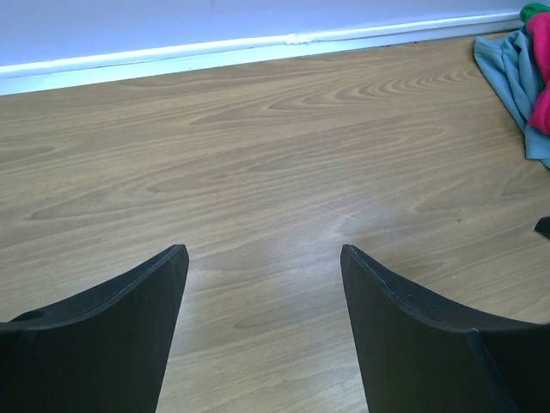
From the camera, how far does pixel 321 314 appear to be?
37.1 centimetres

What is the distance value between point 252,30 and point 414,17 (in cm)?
25.0

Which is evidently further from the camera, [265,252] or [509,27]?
[509,27]

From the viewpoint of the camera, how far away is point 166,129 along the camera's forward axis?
39.1 cm

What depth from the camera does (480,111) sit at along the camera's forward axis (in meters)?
0.478

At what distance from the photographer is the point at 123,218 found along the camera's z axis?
359 mm

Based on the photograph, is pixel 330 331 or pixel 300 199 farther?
pixel 300 199

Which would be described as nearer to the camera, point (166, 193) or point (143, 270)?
point (143, 270)

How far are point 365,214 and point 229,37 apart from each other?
0.285 m

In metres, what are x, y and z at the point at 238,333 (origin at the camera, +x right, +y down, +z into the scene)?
(-0.041, 0.128, 0.352)

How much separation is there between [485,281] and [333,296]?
20.1cm

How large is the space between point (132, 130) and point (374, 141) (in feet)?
0.971

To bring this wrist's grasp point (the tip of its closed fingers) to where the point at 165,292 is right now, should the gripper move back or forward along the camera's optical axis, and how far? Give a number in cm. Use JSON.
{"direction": "back", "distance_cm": 2.9}

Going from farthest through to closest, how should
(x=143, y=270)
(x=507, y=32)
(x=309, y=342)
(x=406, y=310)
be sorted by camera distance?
(x=507, y=32), (x=309, y=342), (x=143, y=270), (x=406, y=310)

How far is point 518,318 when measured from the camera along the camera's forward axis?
16.17 inches

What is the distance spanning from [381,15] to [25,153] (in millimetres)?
483

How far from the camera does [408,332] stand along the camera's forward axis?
7.5 centimetres

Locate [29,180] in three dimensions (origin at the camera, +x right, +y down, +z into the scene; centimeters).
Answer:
(-26.2, -3.2, 35.2)

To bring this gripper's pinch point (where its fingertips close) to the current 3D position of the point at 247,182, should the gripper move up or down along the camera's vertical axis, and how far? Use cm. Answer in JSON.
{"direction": "up", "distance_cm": 5.1}

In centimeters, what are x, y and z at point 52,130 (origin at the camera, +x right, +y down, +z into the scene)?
(-24.9, -8.9, 36.9)

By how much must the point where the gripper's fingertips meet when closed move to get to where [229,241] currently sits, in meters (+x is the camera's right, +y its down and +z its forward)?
(-0.046, 0.015, 0.224)

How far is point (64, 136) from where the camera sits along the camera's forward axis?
0.369m

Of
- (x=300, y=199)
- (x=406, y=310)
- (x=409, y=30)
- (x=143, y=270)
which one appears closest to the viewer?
(x=406, y=310)

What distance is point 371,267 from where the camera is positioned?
0.371 feet

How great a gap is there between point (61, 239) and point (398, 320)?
36.4 cm

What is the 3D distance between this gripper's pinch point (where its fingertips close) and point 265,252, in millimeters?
229

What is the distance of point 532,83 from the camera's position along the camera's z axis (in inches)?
18.45
